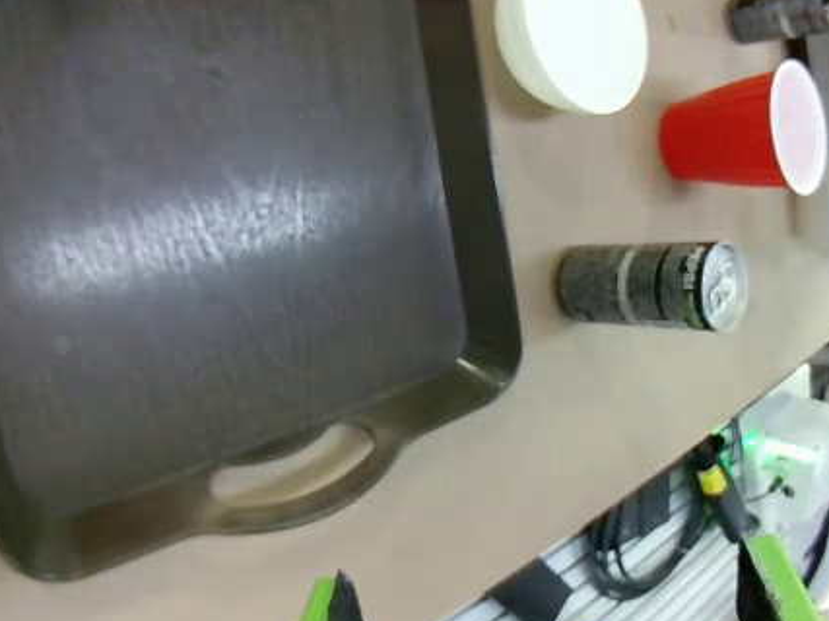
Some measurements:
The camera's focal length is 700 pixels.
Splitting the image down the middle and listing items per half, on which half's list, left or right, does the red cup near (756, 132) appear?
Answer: right
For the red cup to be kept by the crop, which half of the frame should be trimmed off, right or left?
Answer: left
